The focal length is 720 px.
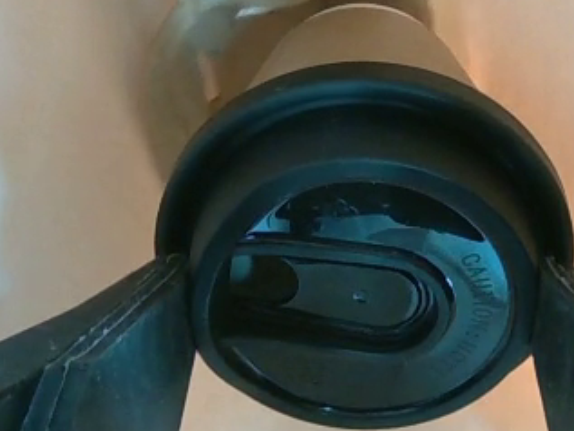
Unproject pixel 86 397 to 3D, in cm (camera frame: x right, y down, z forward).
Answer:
(-2.4, 2.2, 9.3)

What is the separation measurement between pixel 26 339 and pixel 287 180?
4.5cm

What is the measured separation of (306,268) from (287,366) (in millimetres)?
24

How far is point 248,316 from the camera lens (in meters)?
0.143

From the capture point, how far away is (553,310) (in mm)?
122

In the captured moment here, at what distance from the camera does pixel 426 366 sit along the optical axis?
0.141m

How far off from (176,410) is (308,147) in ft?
0.173

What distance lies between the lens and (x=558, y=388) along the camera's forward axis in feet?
0.393

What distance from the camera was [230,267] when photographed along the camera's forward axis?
137mm

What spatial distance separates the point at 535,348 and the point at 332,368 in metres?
0.040

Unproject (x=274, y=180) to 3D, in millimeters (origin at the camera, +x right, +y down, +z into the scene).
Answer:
(-2, -6, 120)

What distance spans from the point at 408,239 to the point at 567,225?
32 mm

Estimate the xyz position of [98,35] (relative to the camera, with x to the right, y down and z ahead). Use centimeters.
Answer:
(-5.7, -5.5, 22.1)

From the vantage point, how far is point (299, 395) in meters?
0.153

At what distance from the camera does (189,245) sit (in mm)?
144

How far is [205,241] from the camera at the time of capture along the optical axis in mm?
128

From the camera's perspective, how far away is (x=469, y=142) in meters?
0.125
